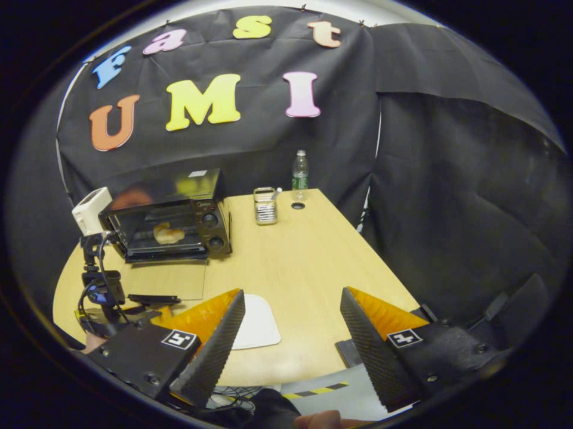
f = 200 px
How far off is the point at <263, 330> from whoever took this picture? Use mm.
About 286 millimeters
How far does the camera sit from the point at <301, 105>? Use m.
About 0.799 meters
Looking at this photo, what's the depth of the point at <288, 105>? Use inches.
About 31.0 inches
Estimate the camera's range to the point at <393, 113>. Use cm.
About 78.3 centimeters
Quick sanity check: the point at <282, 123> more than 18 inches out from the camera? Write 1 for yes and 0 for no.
1
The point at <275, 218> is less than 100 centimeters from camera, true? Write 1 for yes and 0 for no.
1
